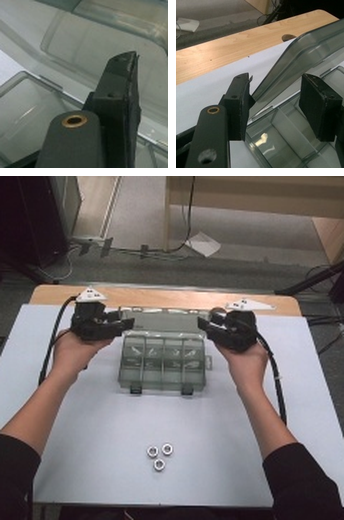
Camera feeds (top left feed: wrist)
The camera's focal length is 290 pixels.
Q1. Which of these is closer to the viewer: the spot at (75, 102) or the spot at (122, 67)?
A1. spot at (122, 67)

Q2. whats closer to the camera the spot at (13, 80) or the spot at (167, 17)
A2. spot at (167, 17)

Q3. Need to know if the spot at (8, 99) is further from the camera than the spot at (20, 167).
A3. yes

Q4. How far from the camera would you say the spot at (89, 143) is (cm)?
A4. 6.6

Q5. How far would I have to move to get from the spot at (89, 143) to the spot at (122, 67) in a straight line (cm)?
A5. 3.8

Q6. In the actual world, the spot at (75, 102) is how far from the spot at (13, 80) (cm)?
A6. 6.3

